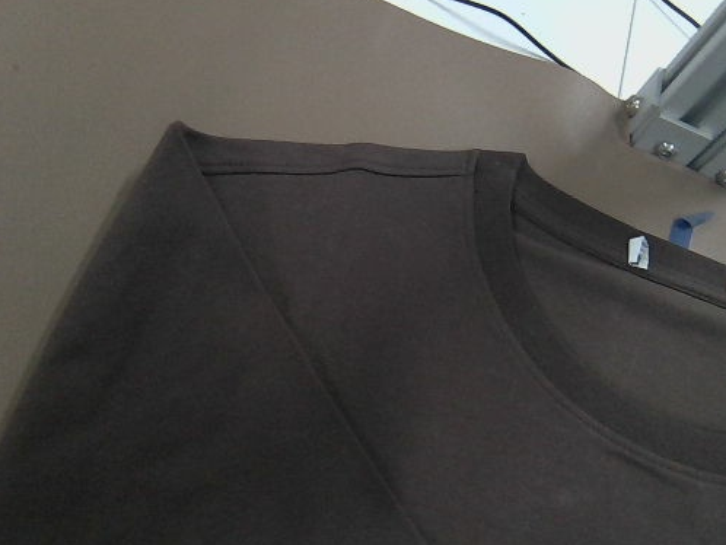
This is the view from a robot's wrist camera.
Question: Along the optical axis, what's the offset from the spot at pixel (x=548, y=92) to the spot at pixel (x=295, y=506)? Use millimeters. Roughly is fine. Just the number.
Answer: -110

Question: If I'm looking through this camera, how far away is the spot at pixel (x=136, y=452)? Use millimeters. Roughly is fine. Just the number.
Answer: 211

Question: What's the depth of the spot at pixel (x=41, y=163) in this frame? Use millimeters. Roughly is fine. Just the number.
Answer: 251

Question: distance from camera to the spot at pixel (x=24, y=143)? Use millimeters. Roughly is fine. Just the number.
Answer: 253

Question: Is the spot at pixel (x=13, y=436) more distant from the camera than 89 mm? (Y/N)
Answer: Y.

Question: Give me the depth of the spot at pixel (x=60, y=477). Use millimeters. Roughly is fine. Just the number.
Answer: 204

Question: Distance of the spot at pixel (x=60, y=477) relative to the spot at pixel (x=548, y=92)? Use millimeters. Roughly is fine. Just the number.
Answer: 260

